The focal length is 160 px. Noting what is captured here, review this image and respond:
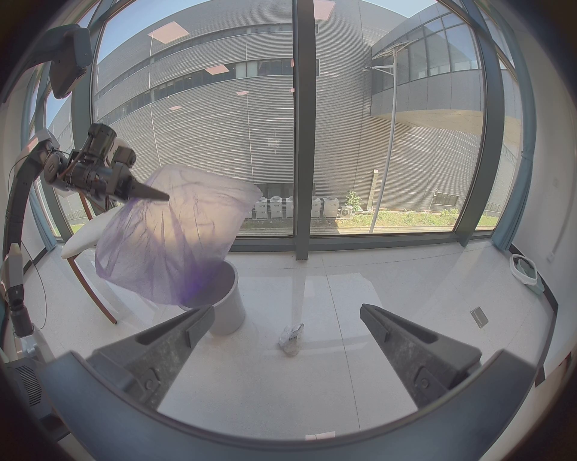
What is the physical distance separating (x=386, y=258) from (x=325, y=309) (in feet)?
1.770

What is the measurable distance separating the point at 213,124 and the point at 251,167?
0.303m

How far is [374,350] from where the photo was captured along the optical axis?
1.459 feet

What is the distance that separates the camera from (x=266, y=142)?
2.326 ft

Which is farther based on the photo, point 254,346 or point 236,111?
point 236,111

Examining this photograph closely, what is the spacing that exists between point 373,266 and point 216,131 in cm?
111.6

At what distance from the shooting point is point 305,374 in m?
0.402

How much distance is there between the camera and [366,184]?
0.834m

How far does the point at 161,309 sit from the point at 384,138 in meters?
1.437

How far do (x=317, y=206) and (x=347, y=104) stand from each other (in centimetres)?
57.1

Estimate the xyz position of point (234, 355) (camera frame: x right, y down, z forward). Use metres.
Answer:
(-0.192, 0.447, 0.451)

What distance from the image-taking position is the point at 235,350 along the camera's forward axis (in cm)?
46.8

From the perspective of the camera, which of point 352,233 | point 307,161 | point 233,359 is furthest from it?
point 352,233

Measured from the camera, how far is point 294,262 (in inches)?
33.90

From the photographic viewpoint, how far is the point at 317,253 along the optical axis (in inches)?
36.38

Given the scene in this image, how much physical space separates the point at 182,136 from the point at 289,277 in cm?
94.4

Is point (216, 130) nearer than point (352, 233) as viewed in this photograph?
Yes

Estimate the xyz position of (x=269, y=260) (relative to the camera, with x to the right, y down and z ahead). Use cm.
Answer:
(-10.7, 16.8, 87.6)

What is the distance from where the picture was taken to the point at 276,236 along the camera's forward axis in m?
0.984

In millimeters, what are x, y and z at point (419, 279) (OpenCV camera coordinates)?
(742, 274, 698)

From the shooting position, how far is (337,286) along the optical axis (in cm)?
71.6

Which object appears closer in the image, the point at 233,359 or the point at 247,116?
the point at 233,359

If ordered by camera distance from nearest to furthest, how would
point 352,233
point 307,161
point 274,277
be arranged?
1. point 307,161
2. point 274,277
3. point 352,233
